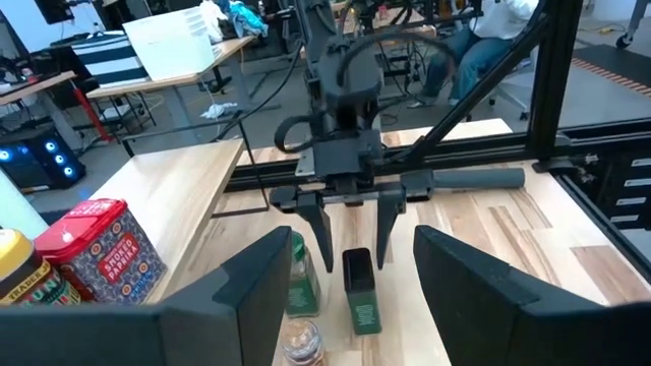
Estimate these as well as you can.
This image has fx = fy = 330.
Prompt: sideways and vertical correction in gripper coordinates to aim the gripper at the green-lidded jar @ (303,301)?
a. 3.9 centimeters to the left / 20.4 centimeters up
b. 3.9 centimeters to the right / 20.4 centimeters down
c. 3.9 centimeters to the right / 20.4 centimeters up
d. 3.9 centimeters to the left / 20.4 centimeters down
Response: d.

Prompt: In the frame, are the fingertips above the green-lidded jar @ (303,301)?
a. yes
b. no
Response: a.

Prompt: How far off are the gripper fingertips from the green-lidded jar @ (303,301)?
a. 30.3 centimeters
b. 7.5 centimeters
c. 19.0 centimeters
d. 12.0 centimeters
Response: a.

